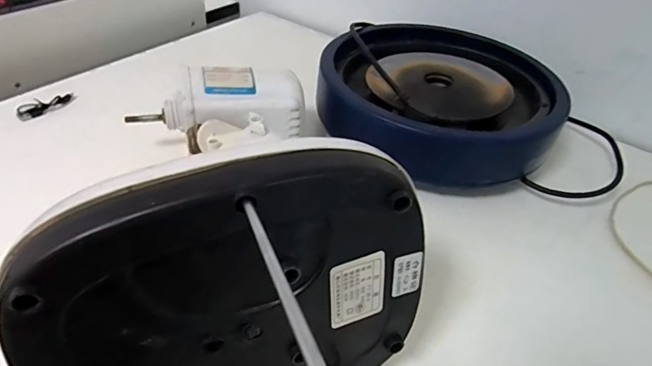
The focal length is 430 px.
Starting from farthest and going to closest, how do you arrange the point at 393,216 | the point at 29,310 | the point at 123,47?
the point at 123,47, the point at 393,216, the point at 29,310

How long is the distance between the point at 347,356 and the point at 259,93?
287mm

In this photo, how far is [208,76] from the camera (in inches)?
17.77

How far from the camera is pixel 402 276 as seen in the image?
0.862 ft

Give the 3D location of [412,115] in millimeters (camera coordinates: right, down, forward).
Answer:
(93, -72, 460)

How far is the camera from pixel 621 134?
1.932ft

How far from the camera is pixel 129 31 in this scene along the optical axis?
2.415 feet

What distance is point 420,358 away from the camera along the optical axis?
1.115 feet

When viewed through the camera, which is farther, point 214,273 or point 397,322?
point 397,322

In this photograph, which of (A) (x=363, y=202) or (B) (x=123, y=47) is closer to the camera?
(A) (x=363, y=202)

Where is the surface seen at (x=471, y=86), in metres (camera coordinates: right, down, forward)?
(0.183, -0.121, 0.540)

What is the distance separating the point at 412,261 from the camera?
0.26m

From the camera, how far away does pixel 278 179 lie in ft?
0.66

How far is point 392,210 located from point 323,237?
4.0 centimetres

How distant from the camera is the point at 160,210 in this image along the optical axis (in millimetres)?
187

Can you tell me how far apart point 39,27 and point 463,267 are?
25.48 inches

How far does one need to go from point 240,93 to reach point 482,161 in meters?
0.27

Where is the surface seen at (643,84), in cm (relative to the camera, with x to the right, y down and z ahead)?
(42.0, -13.0, 56.7)

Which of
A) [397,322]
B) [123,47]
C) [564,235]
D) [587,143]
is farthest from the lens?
[123,47]

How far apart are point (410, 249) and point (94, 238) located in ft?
0.55

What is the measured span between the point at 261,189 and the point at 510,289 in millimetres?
307

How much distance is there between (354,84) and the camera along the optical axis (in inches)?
22.93

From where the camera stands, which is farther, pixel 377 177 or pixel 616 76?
pixel 616 76
